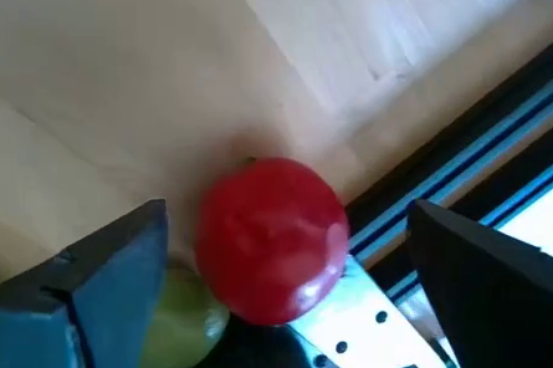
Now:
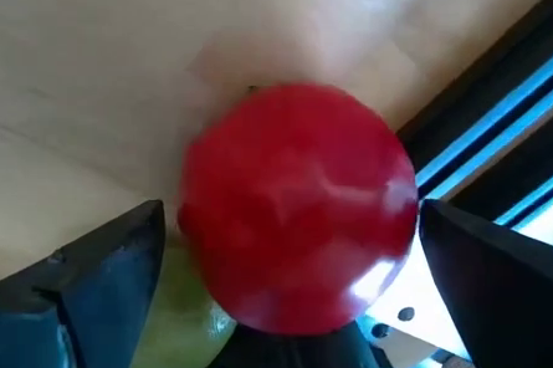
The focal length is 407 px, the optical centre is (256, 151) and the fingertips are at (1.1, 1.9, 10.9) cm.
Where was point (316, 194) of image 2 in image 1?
[290, 223]
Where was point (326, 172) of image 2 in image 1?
[297, 212]
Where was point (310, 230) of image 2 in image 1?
[284, 245]
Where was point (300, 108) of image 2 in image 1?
[283, 172]
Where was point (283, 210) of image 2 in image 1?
[268, 231]
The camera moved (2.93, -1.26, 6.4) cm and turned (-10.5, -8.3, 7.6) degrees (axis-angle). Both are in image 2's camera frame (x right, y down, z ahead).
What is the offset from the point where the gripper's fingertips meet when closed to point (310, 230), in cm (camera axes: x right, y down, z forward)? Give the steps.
In image 1: (284, 245)
Lens distortion: small
Without the rotation = (284, 245) rotated by (10.5, 8.3, -7.6) degrees = (350, 162)
Disparity in y = 162 - 230 = -68 px
Pixels from centre = 162 - 151 = 11 px
Depth = (focal length * move down - pixels from centre * move ahead) / disparity = (407 * (-1.26) - 11 * 6.4) / (-68) = (-512.82 - 70.4) / (-68) = -583.22 / (-68) = 8.6 cm
Right of the camera = (x - centre x) * depth / focal length = (310 - 256) * 8.6 / 407 = 1.1 cm
Down from the camera = (y - centre y) * depth / focal length = (230 - 151) * 8.6 / 407 = 1.7 cm
Offset = (right, down, depth) - fingertips = (1.1, 1.7, 8.6) - (1.1, 1.9, 10.9) = (0.0, -0.2, -2.3) cm
Between the fingers? yes
